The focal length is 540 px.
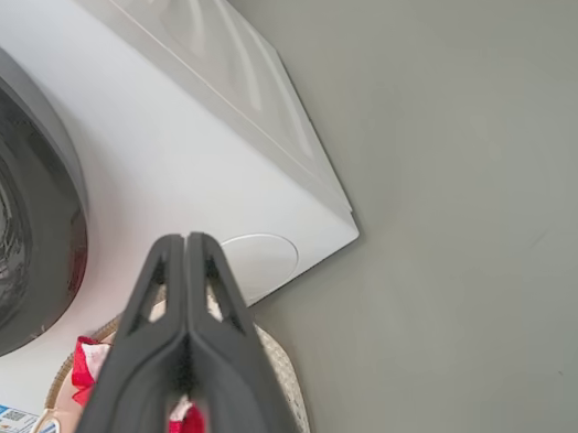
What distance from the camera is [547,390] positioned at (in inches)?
18.73

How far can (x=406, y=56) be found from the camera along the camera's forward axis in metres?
0.764

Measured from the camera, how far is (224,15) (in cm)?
76.9

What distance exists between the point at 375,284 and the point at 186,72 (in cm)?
30.6

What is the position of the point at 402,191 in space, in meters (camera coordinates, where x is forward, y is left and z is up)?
(0.660, -0.123, 0.029)

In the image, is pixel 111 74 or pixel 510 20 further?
pixel 510 20

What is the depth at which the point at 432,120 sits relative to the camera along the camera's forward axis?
68.4cm

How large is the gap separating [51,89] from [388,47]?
52.0cm

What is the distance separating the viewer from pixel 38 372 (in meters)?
0.671

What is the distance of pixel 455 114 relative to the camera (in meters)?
0.668

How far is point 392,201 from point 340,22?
0.374 metres

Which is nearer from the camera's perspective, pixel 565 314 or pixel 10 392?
pixel 565 314

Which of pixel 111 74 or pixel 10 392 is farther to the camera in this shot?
pixel 10 392

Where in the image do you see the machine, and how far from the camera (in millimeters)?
(147, 130), 458 millimeters

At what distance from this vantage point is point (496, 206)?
0.580 metres

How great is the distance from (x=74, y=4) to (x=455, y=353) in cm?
44.1

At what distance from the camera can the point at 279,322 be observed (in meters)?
0.668

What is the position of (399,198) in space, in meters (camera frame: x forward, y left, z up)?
(0.656, -0.120, 0.020)
